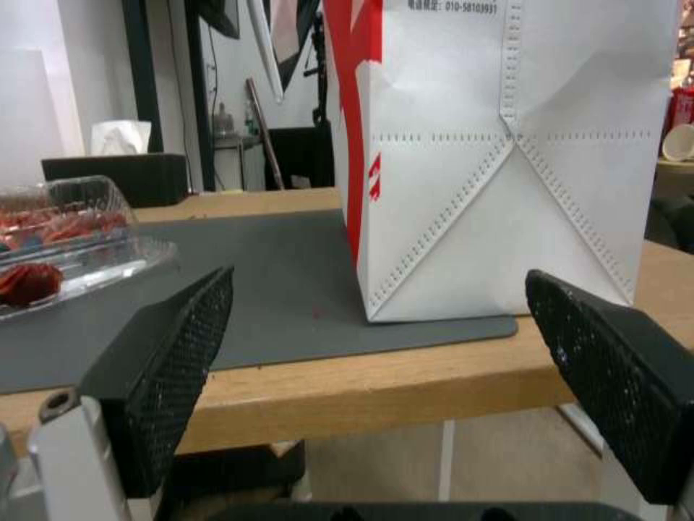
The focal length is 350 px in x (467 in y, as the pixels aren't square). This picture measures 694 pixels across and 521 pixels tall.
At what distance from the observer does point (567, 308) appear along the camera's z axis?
0.322 ft

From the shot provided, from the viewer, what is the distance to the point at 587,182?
9.26 inches

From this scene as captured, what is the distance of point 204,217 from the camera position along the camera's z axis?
0.613 m

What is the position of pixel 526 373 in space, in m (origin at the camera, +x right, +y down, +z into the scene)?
(0.103, 0.047, 0.202)

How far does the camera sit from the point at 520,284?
24.8 centimetres

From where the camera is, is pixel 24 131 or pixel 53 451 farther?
pixel 24 131

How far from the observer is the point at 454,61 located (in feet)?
0.711

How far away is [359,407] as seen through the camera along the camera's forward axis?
19.8cm

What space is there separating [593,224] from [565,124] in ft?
0.186

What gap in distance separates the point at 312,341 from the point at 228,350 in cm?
5.6

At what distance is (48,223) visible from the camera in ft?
1.423

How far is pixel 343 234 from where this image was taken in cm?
46.8

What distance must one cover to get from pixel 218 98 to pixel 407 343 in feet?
8.669

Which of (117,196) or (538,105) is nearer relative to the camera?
(538,105)

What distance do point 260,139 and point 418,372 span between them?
8.520 ft

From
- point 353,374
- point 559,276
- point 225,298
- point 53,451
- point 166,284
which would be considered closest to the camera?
point 53,451

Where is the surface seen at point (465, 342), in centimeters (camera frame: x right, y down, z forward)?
(7.6, 3.9, 22.9)

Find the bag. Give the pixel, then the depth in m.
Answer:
(491, 161), 0.230 m
